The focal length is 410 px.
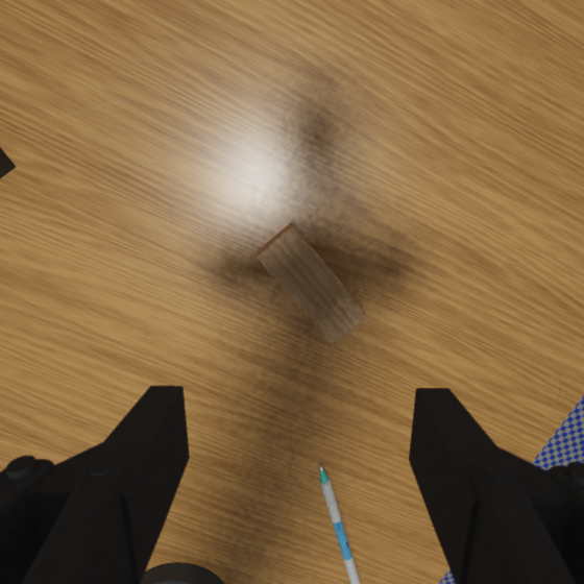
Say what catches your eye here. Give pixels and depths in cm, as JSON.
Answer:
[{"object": "pen", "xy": [339, 527], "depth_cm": 33.8}, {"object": "block", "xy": [311, 284], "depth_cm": 26.2}]

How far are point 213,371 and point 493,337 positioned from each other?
8.21 inches

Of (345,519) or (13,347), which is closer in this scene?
(13,347)

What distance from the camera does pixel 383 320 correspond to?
11.53 inches

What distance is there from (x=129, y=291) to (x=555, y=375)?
320 mm

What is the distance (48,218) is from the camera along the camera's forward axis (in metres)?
0.268

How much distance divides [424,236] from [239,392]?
6.94 inches

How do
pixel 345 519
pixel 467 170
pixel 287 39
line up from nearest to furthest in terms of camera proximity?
pixel 287 39 < pixel 467 170 < pixel 345 519

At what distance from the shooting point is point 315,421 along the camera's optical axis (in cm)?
31.7

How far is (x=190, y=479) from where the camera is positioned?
0.332 metres

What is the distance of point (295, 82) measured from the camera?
0.246 m

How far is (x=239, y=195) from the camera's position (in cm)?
26.5

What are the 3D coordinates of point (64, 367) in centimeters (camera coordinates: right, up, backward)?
(-16.8, -5.6, -30.0)

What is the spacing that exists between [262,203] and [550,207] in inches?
7.54

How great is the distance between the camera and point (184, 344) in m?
0.296

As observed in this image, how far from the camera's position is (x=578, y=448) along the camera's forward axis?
4.750 ft

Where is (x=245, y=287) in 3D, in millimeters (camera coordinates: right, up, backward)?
(-32, 3, -284)

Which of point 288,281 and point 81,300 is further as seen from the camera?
point 81,300
